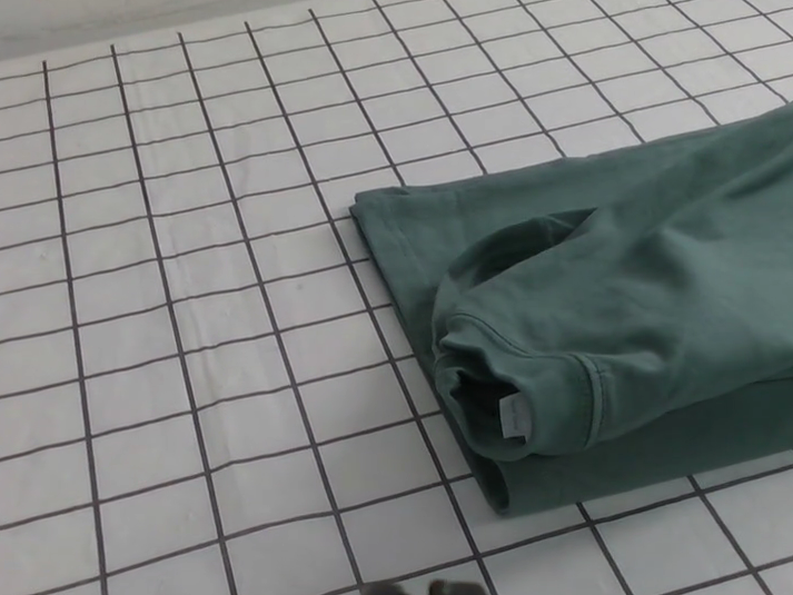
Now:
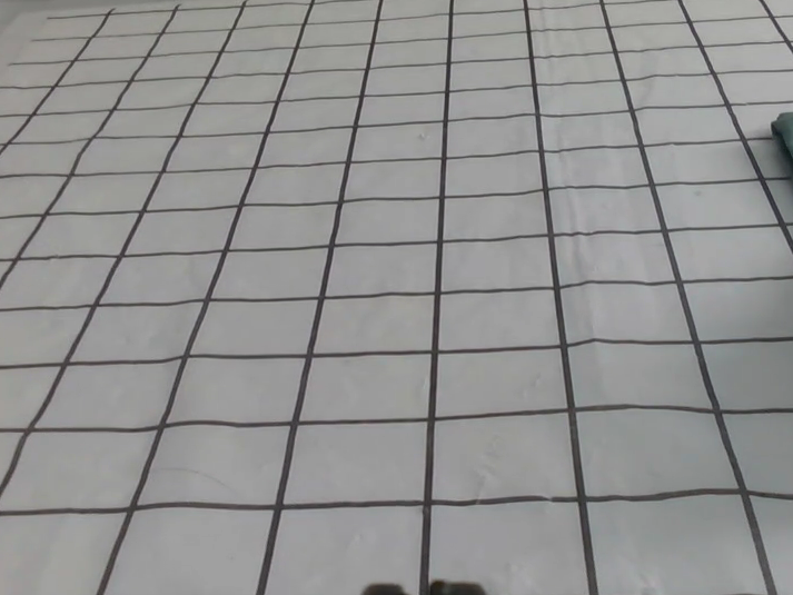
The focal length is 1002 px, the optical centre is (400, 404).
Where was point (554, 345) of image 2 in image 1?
[199, 473]
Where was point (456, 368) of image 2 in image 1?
[117, 517]
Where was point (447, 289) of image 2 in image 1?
[96, 432]
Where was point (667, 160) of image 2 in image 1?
[271, 253]
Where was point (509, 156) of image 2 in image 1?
[131, 268]
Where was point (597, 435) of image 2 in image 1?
[245, 558]
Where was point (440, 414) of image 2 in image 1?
[110, 569]
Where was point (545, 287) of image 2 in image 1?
[184, 412]
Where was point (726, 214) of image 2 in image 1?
[325, 305]
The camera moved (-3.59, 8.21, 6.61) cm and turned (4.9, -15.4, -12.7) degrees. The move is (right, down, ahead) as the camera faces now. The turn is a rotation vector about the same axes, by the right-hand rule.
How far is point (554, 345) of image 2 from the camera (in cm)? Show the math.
Match in image 1: (199, 473)
Lens distortion: small
With the camera's turn undone = (199, 473) rotated by (-4.9, 15.4, 12.7) degrees = (449, 542)
Disparity in y = 542 − 345 = 197 px
Pixels from centre = 542 − 404 = 138 px
Depth = (focal length × move down − pixels from centre × move ahead) ÷ disparity = (1002 × 8.21 − 138 × 6.61) ÷ 197 = (8226.42 − 912.18) ÷ 197 = 7314.24 ÷ 197 = 37.1 cm
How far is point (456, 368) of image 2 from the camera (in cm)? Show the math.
Match in image 1: (117, 517)
Lens distortion: small
With the camera's turn undone = (117, 517) rotated by (-4.9, 15.4, 12.7) degrees = (364, 564)
Disparity in y = 564 − 368 = 196 px
Pixels from centre = 564 − 404 = 160 px
Depth = (focal length × move down − pixels from centre × move ahead) ÷ disparity = (1002 × 8.21 − 160 × 6.61) ÷ 196 = (8226.42 − 1057.6) ÷ 196 = 7168.82 ÷ 196 = 36.6 cm
